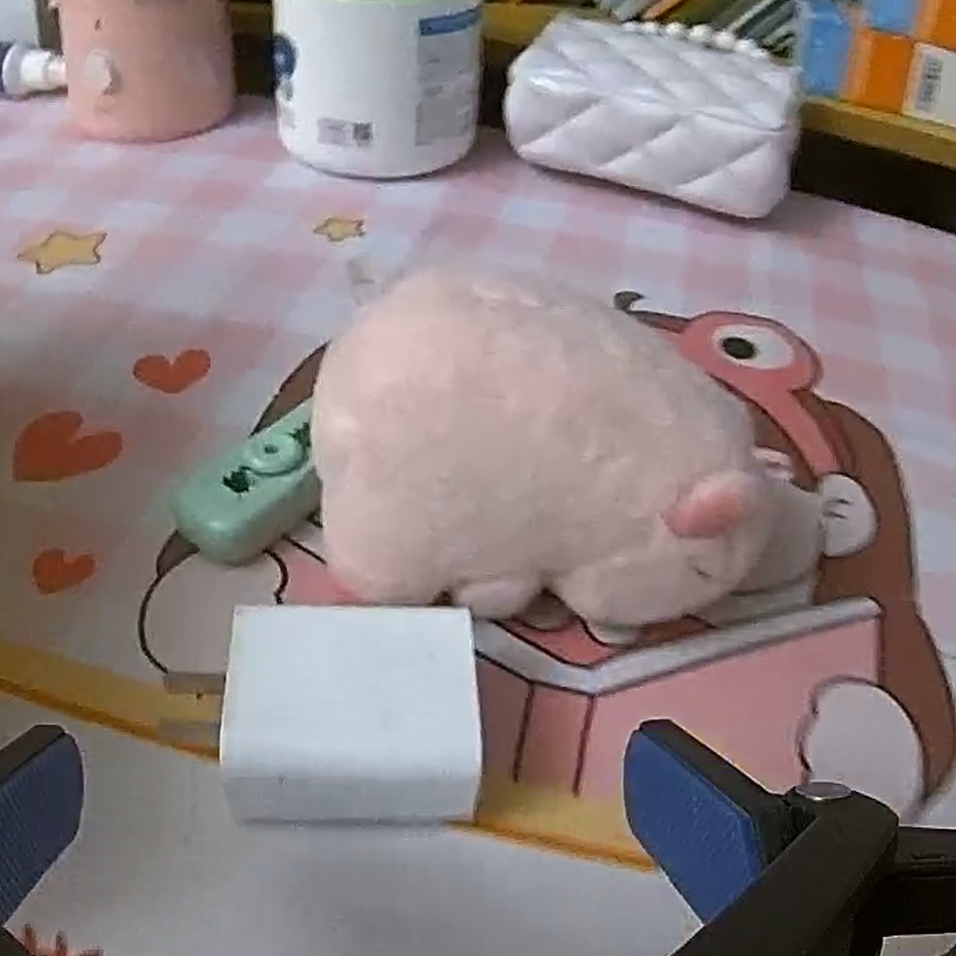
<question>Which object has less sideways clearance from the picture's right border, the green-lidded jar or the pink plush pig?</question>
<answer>the pink plush pig</answer>
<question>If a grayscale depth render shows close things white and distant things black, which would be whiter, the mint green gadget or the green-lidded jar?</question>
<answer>the mint green gadget</answer>
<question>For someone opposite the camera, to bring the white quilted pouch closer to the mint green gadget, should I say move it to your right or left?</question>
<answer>right</answer>
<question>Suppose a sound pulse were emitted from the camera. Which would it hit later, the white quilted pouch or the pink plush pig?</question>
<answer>the white quilted pouch</answer>
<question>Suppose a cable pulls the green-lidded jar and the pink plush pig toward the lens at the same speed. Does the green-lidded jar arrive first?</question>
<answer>no</answer>
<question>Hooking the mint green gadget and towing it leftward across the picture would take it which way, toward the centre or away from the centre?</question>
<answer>away from the centre</answer>
